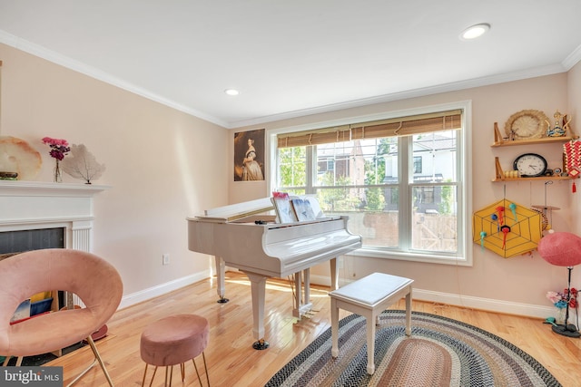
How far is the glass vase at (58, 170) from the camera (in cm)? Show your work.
Edges: (56, 159), (58, 182)
Physical size ≈ 20.6 cm
Size in the image = √((58 − 56)² + (182 − 159)²) = 23 px
Focal length ≈ 260 px
Distance from the camera = focal length × physical size / size in the image = 260 × 20.6 / 23 = 232.9 cm
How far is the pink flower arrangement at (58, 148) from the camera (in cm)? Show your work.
Edges: (42, 143), (68, 143)
Physical size ≈ 22.0 cm
Size in the image = 68 − 42 = 26 px
Distance from the camera = focal length × physical size / size in the image = 260 × 22.0 / 26 = 220.0 cm
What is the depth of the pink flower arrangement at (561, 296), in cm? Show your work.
Edges: (546, 295), (577, 294)
Physical size ≈ 27.6 cm
Size in the image = √((577 − 546)² + (295 − 294)²) = 31 px
Distance from the camera = focal length × physical size / size in the image = 260 × 27.6 / 31 = 231.5 cm
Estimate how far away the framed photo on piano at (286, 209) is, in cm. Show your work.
Edges: (279, 191), (288, 223)
Physical size ≈ 28.8 cm
Size in the image = √((288 − 279)² + (223 − 191)²) = 33 px
Distance from the camera = focal length × physical size / size in the image = 260 × 28.8 / 33 = 226.9 cm
